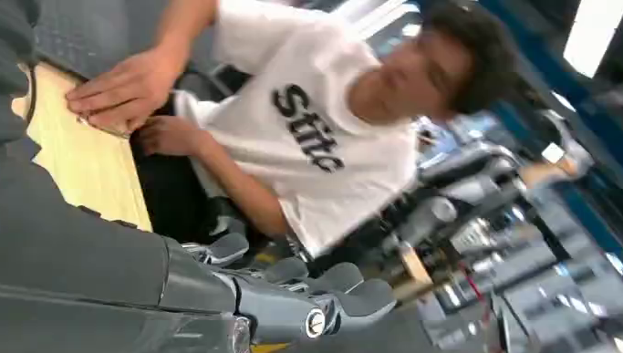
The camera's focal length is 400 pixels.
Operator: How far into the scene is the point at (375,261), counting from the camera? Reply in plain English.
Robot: The distance from the camera to the point at (375,261) is 173.8 cm.
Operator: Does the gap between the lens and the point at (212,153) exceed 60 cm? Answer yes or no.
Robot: Yes.
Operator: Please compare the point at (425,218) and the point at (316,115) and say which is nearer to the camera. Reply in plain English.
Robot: In the comparison between the point at (425,218) and the point at (316,115), the closer to the camera is the point at (316,115).
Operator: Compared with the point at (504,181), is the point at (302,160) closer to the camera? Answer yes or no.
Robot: Yes.
